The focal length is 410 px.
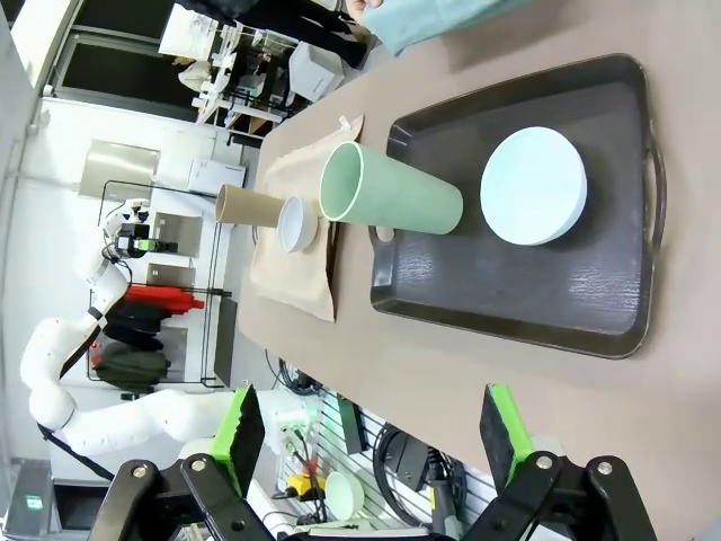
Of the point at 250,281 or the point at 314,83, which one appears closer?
the point at 250,281

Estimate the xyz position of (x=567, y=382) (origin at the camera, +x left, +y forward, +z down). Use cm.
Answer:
(-20.3, 36.2, 10.2)

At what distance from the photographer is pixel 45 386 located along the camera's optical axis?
75.9 cm

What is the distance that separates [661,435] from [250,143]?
3.67 m

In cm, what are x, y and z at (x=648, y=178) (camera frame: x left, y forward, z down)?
(-26.0, 30.0, -9.2)

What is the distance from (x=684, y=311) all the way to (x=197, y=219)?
423.8 centimetres

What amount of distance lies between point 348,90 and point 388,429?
0.68 metres

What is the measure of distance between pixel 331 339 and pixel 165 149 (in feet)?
12.27

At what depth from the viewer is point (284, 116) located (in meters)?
2.94

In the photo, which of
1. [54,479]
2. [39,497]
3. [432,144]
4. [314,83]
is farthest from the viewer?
[54,479]

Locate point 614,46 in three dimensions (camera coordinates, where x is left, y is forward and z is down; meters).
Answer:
(-0.267, 0.323, -0.246)

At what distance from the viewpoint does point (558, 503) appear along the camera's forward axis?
82 mm

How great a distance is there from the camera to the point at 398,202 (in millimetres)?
425

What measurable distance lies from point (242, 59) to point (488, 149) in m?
2.79

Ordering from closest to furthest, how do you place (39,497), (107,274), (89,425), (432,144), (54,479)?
(432,144), (89,425), (107,274), (39,497), (54,479)

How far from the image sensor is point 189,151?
3.77 m

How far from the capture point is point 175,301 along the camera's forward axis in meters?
3.85

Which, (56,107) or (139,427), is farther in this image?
(56,107)

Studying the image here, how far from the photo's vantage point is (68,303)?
3.28m

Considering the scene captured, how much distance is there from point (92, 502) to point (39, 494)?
2.196 feet

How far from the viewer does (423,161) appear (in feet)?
1.84

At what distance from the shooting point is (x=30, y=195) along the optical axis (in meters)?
2.91

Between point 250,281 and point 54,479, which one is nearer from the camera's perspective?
point 250,281
